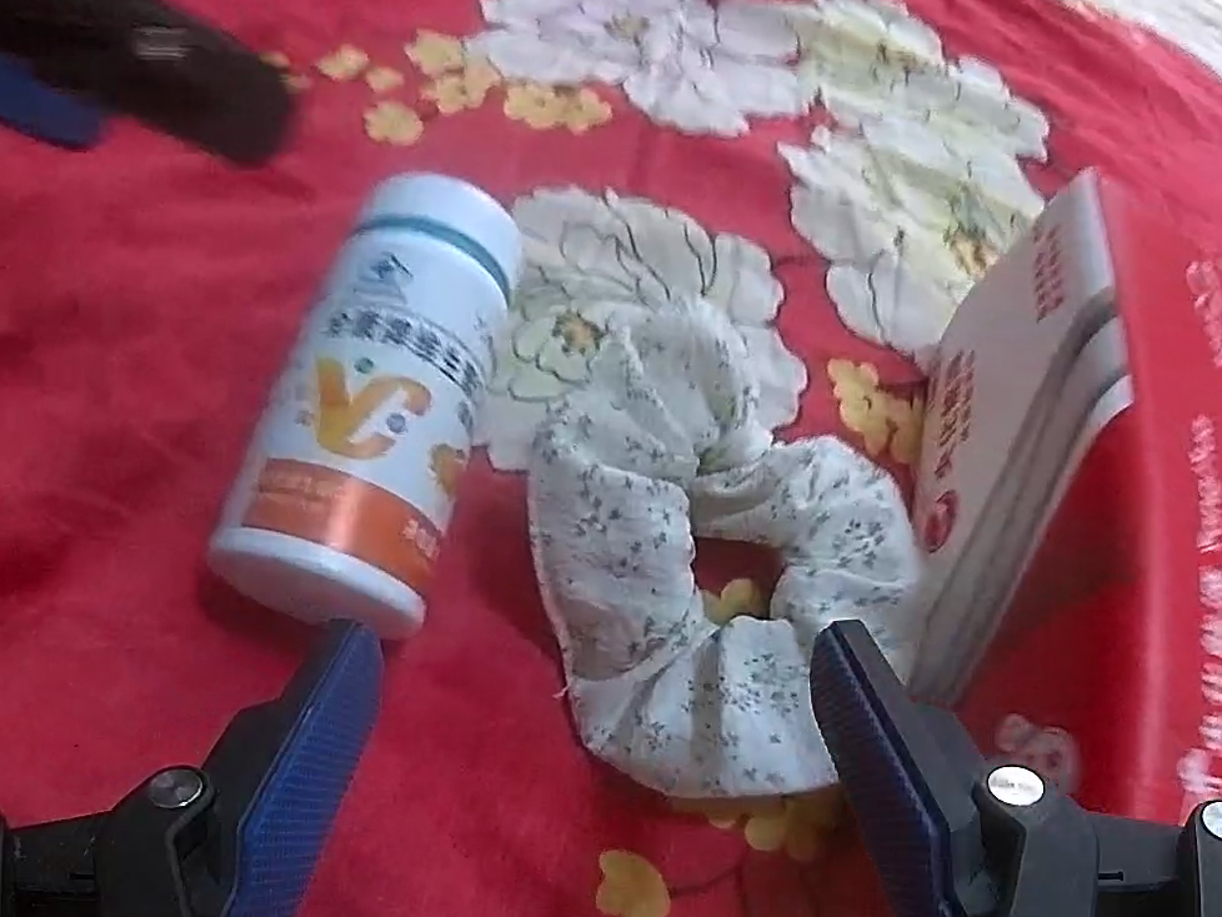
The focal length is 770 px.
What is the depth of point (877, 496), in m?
0.174
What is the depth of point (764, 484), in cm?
16.3
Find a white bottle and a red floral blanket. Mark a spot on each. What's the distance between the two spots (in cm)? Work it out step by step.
White bottle: pixel (337, 512), depth ≈ 14.2 cm
Red floral blanket: pixel (732, 84), depth ≈ 31.1 cm
Gap in the image plane ≈ 19.8 cm
Depth gap = 31.1 − 14.2 = 16.9 cm
Total distance = √(gap in the image plane² + depth gap²) = √(19.8² + 16.9²) = 26.0 cm
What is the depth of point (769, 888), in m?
0.143
